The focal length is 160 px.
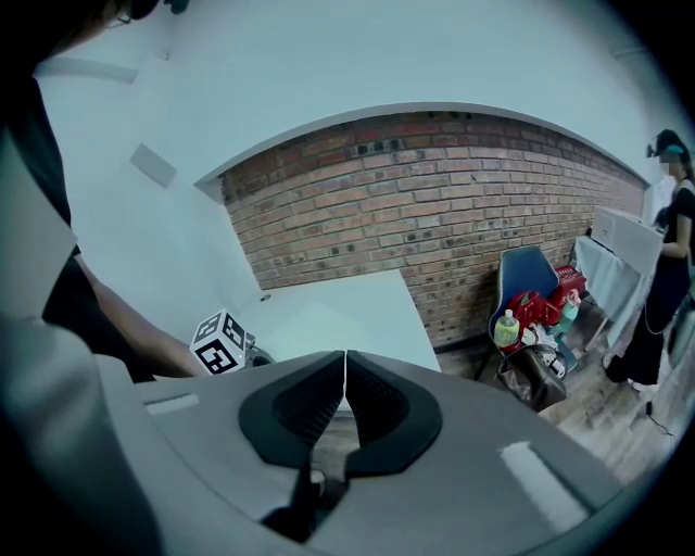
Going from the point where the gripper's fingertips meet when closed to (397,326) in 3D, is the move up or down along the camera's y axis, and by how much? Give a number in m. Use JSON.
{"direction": "down", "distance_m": 0.112}

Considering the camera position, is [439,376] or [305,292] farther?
[305,292]

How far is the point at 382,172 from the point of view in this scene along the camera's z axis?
60.9cm

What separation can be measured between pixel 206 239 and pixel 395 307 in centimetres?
87.5

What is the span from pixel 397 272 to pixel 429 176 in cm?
45.4

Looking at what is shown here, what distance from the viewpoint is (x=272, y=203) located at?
69.3 centimetres

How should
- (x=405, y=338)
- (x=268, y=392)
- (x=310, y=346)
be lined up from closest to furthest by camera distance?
(x=268, y=392), (x=405, y=338), (x=310, y=346)

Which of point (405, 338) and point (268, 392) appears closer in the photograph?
point (268, 392)

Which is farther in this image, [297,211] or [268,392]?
[297,211]

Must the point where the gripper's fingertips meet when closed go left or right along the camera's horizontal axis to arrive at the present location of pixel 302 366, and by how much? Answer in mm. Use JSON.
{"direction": "left", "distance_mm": 18}

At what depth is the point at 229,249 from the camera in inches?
28.92

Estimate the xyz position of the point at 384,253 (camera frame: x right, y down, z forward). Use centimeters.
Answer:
(17.0, -9.0, 76.7)

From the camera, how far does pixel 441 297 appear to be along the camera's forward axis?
2.805ft

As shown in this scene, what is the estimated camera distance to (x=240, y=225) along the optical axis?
2.449ft

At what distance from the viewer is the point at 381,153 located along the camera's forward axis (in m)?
0.57

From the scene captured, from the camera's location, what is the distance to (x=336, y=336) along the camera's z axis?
1.629 feet

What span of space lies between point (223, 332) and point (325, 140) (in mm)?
735

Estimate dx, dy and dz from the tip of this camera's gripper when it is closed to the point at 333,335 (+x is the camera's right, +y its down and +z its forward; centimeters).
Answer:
(-4.2, 14.8, 39.7)

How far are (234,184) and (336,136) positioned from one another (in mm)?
539

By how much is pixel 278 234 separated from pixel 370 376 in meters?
0.81

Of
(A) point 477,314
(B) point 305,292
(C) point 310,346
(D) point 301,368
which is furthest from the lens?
(A) point 477,314

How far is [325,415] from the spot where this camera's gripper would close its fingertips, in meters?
0.04

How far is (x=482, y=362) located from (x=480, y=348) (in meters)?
0.31

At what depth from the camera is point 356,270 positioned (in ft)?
2.68

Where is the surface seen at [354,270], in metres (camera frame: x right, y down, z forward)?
(0.026, -0.008, 0.818)

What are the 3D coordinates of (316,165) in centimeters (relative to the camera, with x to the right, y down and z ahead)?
(-13.8, -45.1, 61.2)

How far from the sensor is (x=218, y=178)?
63.8cm
